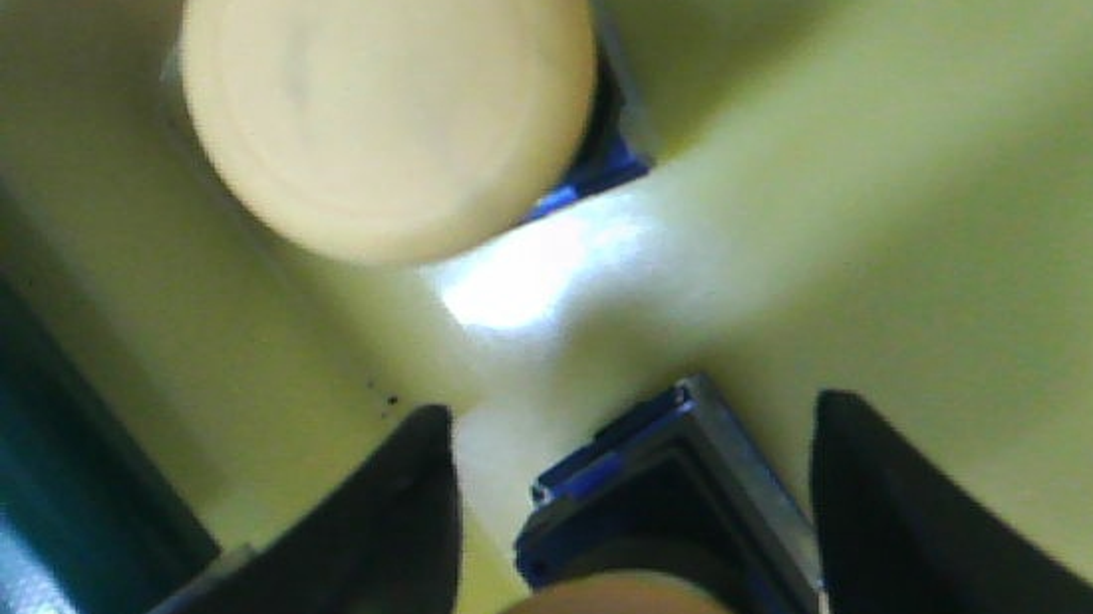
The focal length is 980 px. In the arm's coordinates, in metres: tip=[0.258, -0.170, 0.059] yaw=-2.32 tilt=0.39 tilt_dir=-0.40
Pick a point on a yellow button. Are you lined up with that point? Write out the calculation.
Yellow button: pixel (390, 50)
Where the gripper would land: (654, 476)
Gap right in the image ≈ -0.020 m
Gap up in the image ≈ 0.046 m
Image right, in the arm's axes = (cos(yaw), sin(yaw)) = (cos(-2.32), sin(-2.32)) = (-0.681, -0.732)
Image up, in the arm's axes = (-sin(yaw), cos(yaw)) = (0.732, -0.681)
Move = gap right × image right + gap up × image up = -0.020 × (-0.681, -0.732) + 0.046 × (0.732, -0.681) = (0.047, -0.017) m
New position = tip + move = (0.258, -0.170) + (0.047, -0.017) = (0.305, -0.187) m
Length of the move = √(0.047² + (-0.017)²) = 0.050 m
Lined up (within 0.02 m)? 0.050 ≥ 0.02, so no
